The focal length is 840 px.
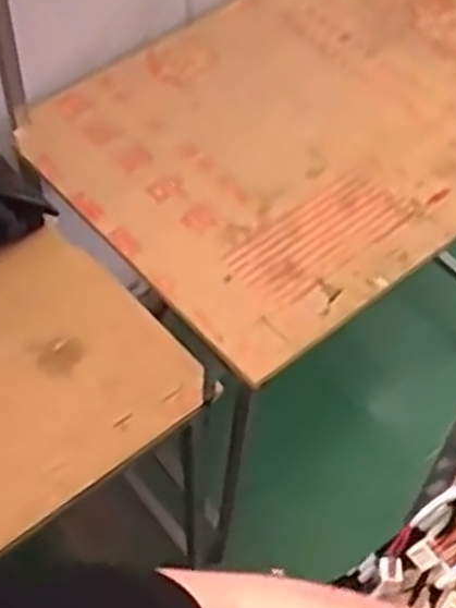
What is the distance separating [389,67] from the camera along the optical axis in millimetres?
1487

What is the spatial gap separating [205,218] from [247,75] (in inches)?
12.11

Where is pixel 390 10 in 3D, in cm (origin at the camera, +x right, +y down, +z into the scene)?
(28.1, -51.0, 154.8)

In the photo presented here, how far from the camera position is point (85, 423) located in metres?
1.009

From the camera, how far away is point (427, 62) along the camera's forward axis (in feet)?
4.925

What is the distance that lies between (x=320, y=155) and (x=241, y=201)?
0.169 m

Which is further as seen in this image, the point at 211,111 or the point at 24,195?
the point at 211,111

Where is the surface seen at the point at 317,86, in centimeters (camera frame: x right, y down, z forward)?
(14.0, -34.5, 139.4)

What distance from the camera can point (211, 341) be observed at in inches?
42.65

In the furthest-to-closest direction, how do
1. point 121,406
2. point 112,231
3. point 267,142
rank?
point 267,142, point 112,231, point 121,406

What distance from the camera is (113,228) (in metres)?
1.179

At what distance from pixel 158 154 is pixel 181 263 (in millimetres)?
222

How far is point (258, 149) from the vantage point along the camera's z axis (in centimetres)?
132.3

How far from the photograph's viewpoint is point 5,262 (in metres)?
1.111

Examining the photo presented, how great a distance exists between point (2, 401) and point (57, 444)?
0.092 metres

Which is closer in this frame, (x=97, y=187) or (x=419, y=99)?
(x=97, y=187)

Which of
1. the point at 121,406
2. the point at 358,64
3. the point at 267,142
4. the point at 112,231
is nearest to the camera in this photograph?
the point at 121,406

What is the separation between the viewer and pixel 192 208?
48.82 inches

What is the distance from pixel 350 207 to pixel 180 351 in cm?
36.1

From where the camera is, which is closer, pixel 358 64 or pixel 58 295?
pixel 58 295

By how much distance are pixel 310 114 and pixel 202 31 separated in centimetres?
24.1

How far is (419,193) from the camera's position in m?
1.300

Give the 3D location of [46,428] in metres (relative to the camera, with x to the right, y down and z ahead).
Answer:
(-0.221, 0.151, 1.007)
